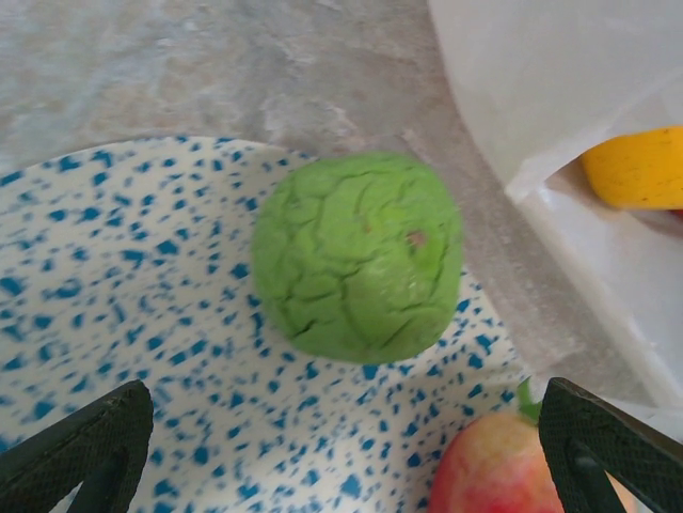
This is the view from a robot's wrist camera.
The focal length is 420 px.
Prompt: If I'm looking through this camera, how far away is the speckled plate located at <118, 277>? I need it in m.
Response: ~0.151 meters.

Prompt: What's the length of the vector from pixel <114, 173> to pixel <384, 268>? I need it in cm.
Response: ~11.2 centimeters.

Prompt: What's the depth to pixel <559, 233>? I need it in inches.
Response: ~8.5 inches.

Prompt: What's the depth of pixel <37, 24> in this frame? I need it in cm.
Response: ~17.5 centimeters.

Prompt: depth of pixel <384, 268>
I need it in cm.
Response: ~10.9 centimeters.

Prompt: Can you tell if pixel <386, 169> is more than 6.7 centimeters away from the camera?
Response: Yes.

